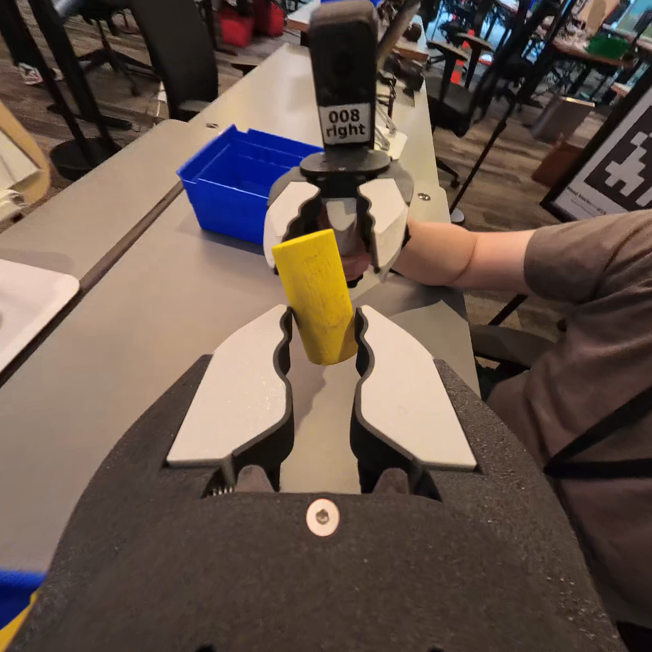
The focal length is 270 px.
The camera is separated from the grey table located at x=148, y=317 by 14.9 inches.
The yellow cylinder located at x=317, y=300 is at a depth of 4.9 inches.
A string stretched from the point at x=52, y=2 to the yellow cylinder located at x=317, y=300 would measure 38.0 inches.
The z-distance from the camera to the point at x=410, y=487 is 2.6 inches.
